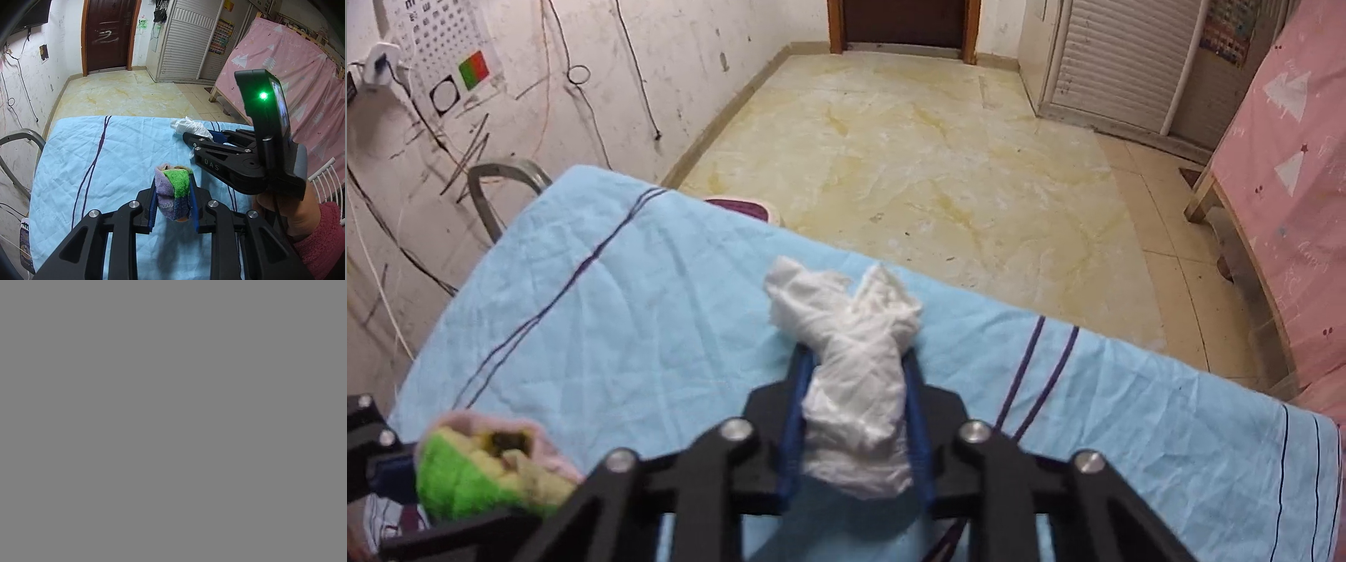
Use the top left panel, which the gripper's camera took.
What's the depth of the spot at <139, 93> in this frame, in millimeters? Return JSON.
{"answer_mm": 1595}
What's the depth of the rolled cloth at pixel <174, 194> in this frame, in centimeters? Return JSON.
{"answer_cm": 10.0}
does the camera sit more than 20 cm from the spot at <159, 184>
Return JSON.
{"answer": false}
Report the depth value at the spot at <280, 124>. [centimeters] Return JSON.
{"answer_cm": 7.5}
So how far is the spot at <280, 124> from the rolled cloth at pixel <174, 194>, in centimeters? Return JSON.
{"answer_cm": 10.0}
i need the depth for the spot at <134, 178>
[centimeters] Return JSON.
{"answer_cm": 16.1}
